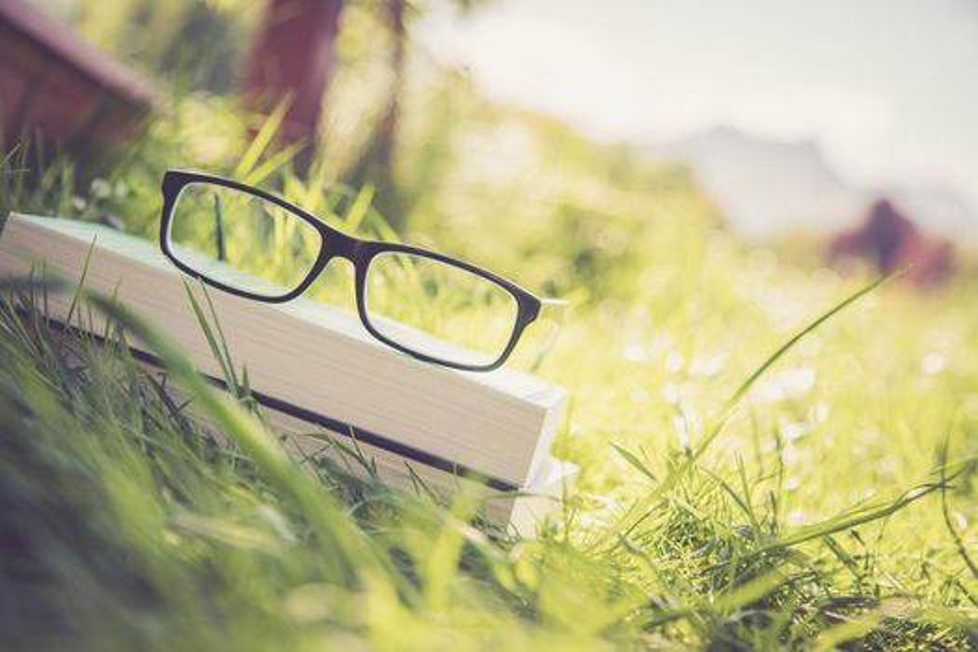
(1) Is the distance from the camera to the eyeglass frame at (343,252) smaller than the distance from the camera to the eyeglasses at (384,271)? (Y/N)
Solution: Y.
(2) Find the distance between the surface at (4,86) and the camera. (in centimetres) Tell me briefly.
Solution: It's roughly 39.8 centimeters from the lens.
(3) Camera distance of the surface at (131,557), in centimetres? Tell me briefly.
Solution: Close to 16.6 centimeters.
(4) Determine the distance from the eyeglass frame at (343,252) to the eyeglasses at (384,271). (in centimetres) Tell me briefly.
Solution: Close to 12.6 centimeters.
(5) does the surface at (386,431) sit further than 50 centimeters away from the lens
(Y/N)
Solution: N.
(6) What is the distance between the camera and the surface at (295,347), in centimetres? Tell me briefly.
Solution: The depth is 23.1 centimeters.
